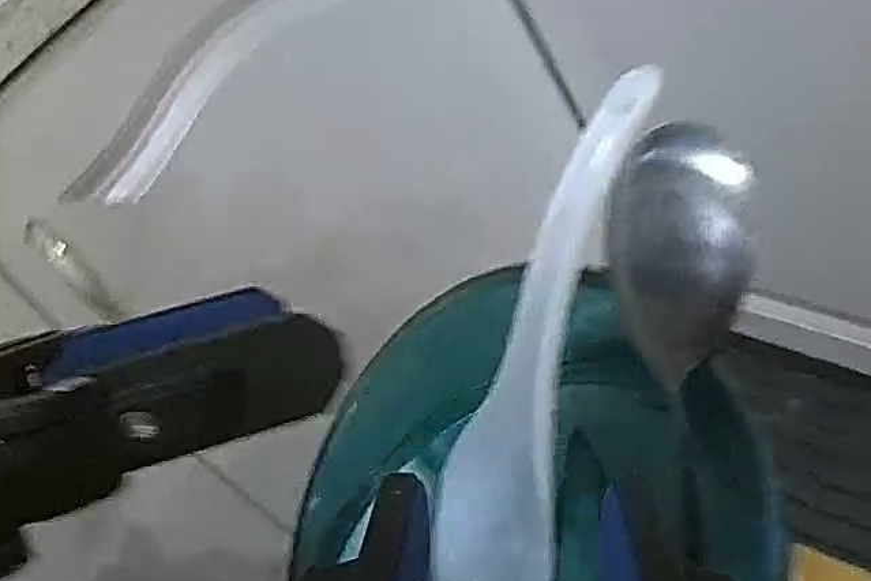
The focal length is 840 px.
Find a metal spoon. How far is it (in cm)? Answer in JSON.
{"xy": [675, 222], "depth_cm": 16.8}
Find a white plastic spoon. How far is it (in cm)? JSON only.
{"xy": [507, 555], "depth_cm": 17.9}
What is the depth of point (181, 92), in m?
0.54
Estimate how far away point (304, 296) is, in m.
0.65
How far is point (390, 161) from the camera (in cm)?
67.9
